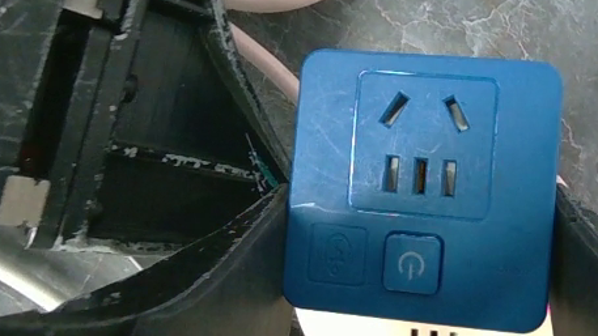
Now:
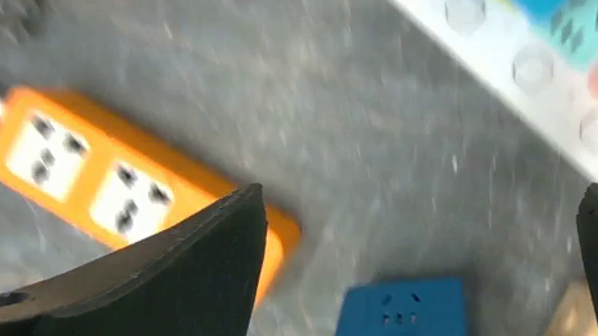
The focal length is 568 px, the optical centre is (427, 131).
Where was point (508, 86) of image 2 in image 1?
out of view
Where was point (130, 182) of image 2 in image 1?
out of view
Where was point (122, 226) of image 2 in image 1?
out of view
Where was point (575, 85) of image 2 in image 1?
out of view
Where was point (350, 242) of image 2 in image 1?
out of view
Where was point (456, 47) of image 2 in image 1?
out of view
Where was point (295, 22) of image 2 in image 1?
out of view
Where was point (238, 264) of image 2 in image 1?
on the gripper
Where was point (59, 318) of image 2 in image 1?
on the gripper
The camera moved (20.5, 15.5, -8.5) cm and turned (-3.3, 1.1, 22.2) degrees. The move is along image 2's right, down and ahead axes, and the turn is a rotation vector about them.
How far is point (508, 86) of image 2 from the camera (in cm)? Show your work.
In image 1: out of view, so can't triangulate
Estimated depth: about 26.5 cm
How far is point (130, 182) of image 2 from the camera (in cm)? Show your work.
In image 1: out of view, so can't triangulate
Estimated depth: about 27.9 cm
